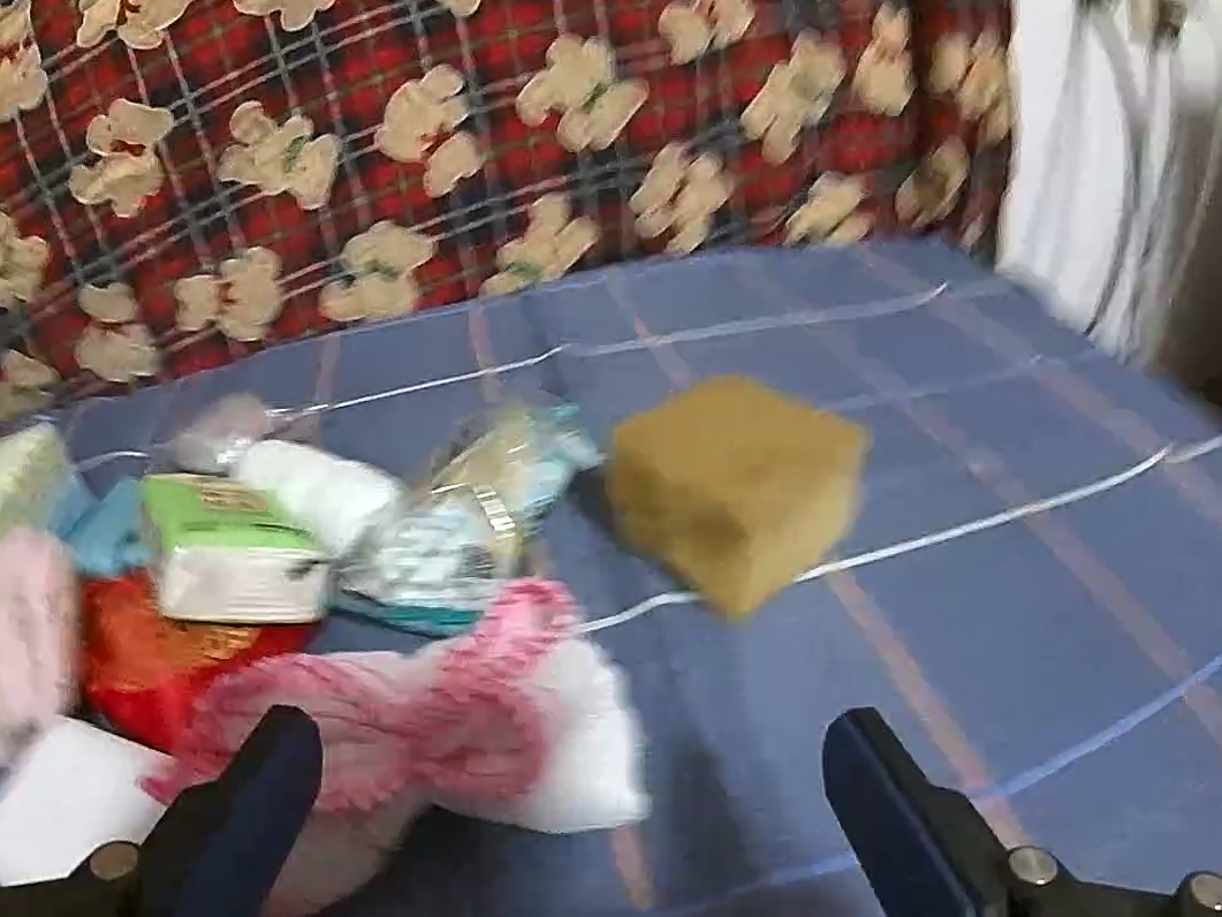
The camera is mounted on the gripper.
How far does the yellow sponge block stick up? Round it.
It's 4cm tall.
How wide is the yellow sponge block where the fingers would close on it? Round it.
Looks like 7cm.
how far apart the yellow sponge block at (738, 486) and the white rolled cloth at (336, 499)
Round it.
About 13cm apart.
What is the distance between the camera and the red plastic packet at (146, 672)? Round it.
Somewhere near 17cm.
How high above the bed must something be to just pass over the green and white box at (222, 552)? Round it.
Its top is 5cm up.
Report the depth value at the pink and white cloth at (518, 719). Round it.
14cm, roughly.
